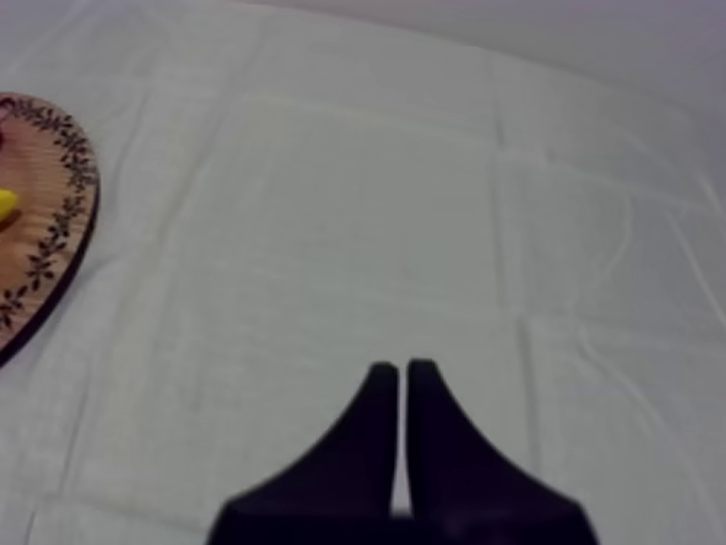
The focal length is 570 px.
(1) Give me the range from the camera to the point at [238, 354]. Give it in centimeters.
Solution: ~30.1cm
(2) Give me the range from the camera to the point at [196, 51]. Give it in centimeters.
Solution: ~50.7cm
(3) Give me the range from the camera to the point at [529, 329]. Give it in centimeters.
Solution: ~34.2cm
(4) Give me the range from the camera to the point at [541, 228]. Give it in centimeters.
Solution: ~40.8cm
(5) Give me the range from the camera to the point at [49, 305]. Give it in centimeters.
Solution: ~30.0cm
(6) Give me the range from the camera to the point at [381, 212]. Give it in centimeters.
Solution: ~39.3cm
